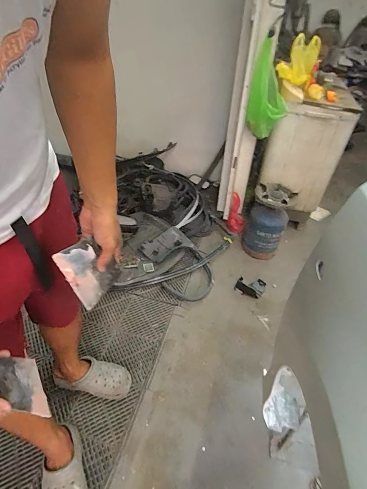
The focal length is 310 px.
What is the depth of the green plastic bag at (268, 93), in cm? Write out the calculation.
Opposite edges: (272, 37), (257, 139)
True size ≈ 47.5 cm
Size in pixels = √((272 − 257)² + (139 − 37)²) = 103 px
Distance from the camera = focal length × true size ÷ size in pixels = 310 × 47.5 ÷ 103 = 143.0 cm
